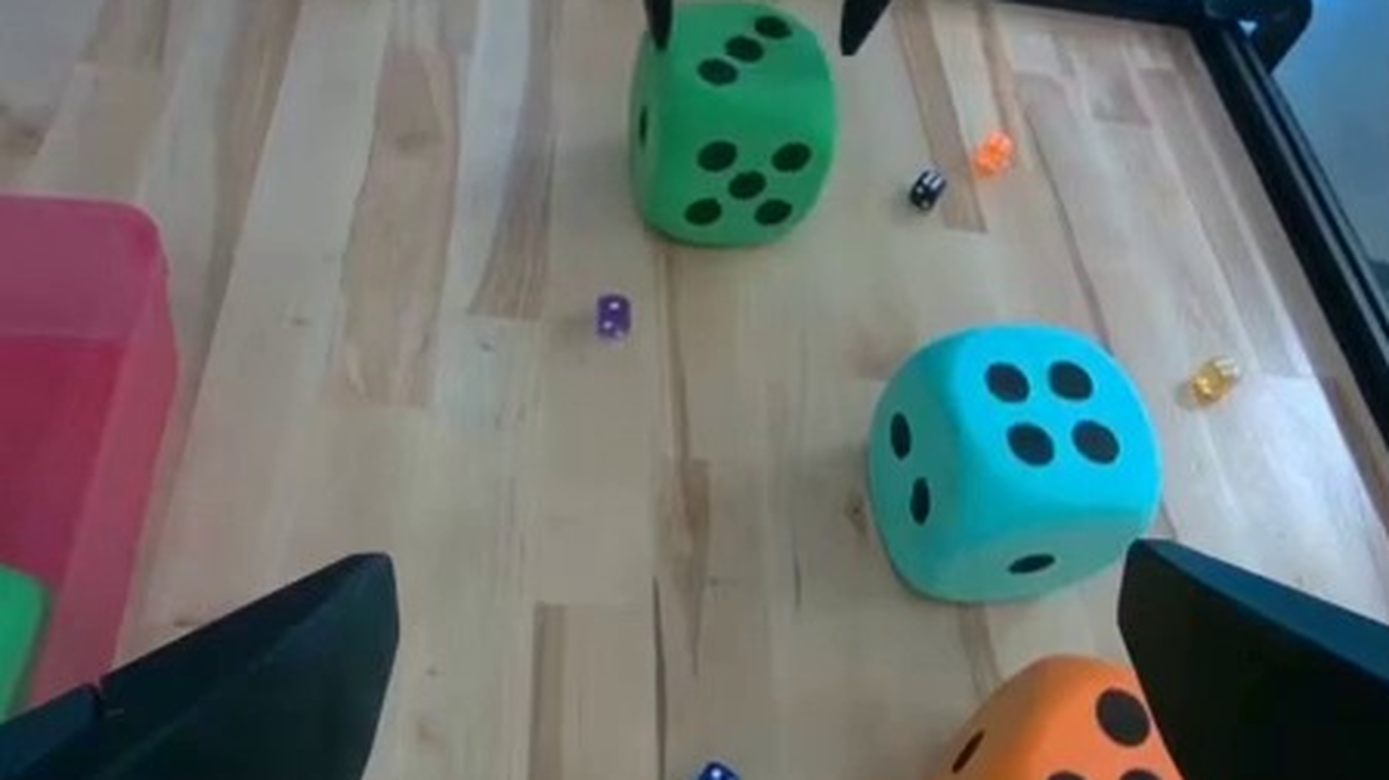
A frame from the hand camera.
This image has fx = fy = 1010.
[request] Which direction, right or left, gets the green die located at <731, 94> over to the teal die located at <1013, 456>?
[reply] right
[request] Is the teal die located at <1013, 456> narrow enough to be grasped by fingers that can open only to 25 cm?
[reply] yes
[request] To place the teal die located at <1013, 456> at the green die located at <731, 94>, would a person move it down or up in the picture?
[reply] up
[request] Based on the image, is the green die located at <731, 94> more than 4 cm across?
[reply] yes
